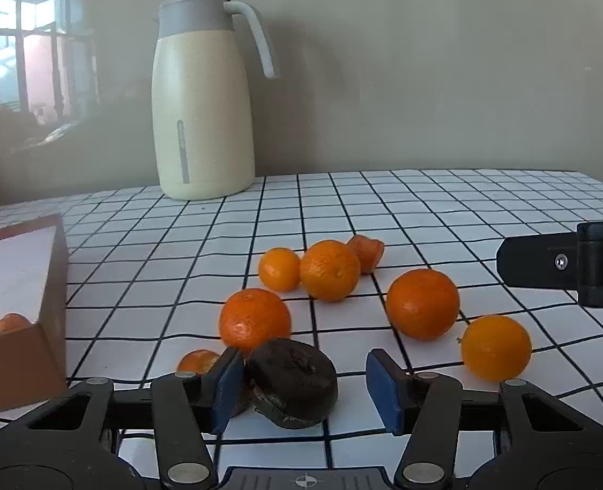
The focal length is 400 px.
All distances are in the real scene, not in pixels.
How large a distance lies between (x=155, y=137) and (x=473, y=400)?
19.54 inches

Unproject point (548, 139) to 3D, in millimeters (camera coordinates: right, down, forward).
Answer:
(447, -196, 612)

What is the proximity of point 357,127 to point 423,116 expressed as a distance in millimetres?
109

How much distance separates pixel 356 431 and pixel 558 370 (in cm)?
11.8

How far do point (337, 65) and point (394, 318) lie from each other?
477 millimetres

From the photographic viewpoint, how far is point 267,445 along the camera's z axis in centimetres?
15.6

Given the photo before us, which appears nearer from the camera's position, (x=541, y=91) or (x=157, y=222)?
(x=157, y=222)

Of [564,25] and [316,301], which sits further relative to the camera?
[564,25]

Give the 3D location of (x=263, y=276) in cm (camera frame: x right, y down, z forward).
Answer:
(-2.6, 2.2, 27.1)

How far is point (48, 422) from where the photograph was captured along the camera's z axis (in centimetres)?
7.1

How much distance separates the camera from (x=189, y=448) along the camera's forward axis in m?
0.067

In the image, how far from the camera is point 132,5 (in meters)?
0.518

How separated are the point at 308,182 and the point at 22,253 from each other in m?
0.376

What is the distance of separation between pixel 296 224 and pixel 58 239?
227 millimetres

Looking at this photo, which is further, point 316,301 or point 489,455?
point 316,301

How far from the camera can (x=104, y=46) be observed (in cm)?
54.0

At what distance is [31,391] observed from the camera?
0.552ft

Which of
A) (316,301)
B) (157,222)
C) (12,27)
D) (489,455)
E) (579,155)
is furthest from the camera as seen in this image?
(579,155)

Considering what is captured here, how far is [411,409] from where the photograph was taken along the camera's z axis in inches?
3.59

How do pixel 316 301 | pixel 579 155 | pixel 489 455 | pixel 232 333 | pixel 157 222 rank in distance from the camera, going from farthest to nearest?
pixel 579 155, pixel 157 222, pixel 316 301, pixel 232 333, pixel 489 455

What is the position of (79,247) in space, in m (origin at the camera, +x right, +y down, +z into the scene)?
(-0.234, 0.001, 0.377)

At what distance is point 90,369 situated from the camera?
203 millimetres

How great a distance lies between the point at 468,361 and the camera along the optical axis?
17.9 cm
